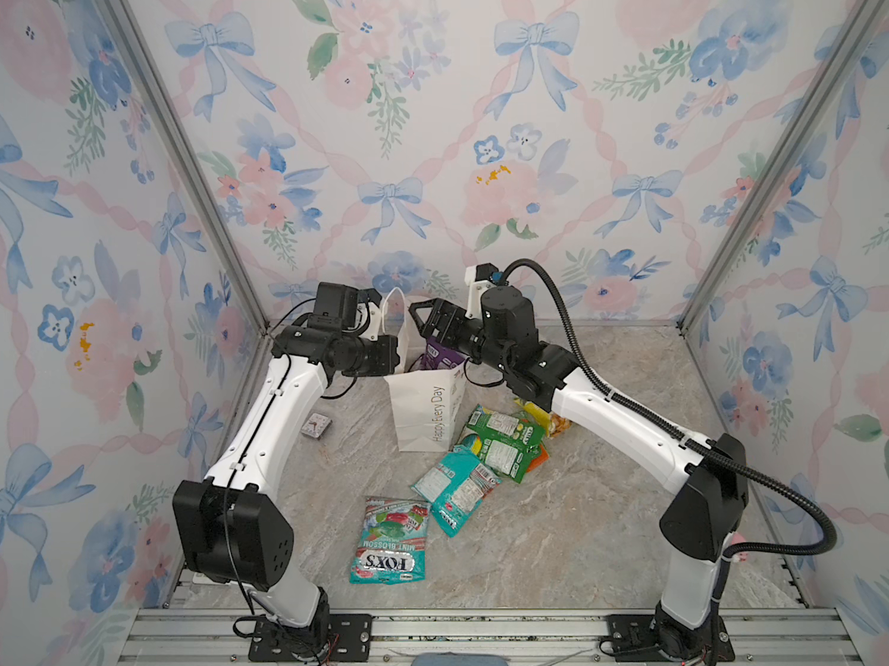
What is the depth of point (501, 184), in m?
0.966
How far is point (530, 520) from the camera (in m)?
0.889
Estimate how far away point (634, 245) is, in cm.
109.7
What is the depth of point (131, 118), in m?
0.768
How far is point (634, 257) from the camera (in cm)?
111.4
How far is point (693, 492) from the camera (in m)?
0.460
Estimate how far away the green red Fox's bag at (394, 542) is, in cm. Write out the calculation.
Physical span ≈ 13.4 cm
Edge pixels: (358, 539), (429, 544)
Span in pixels = √((429 - 358)² + (544 - 539)²) = 71 px
Focal length ≈ 440 px
Distance = focal length · physical span / span in pixels = 440 · 13.4 / 71 = 83.0 cm
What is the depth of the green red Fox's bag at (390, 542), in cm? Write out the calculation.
Physical span ≈ 15.6 cm
Edge pixels: (387, 585), (392, 498)
Span in pixels = √((392 - 387)² + (585 - 498)²) = 87 px
Distance = focal length · physical span / span in pixels = 440 · 15.6 / 87 = 78.9 cm
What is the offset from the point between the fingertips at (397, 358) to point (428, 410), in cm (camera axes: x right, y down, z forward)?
5.7, 9.7, 1.8
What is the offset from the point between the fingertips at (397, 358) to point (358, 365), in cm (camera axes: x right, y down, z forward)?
-4.6, 1.3, -13.6
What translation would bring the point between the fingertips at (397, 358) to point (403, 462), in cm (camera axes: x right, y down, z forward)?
-0.4, 22.3, 13.6
